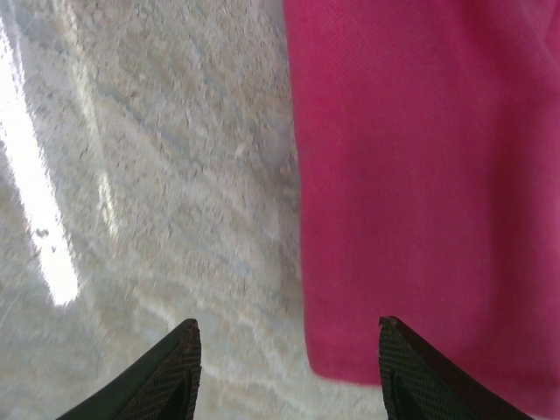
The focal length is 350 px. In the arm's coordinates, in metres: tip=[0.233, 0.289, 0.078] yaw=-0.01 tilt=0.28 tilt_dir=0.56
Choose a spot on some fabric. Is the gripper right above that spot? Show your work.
Fabric: pixel (426, 100)
Where the gripper would land: (251, 241)
Error right in the picture ~ 0.074 m
Error up in the picture ~ 0.064 m
Picture right, in the arm's axes = (cos(yaw), sin(yaw)) = (cos(-0.01), sin(-0.01)) = (1.000, -0.010)
Picture up, in the arm's axes = (-sin(yaw), cos(yaw)) = (0.010, 1.000)
Move = error right * picture right + error up * picture up = 0.074 * (1.000, -0.010) + 0.064 * (0.010, 1.000) = (0.075, 0.063) m
New position = tip + move = (0.233, 0.289) + (0.075, 0.063) = (0.308, 0.352) m
Length of the move = sqrt(0.075**2 + 0.063**2) = 0.098 m
Lined up (within 0.02 m)? 0.098 >= 0.02, so no
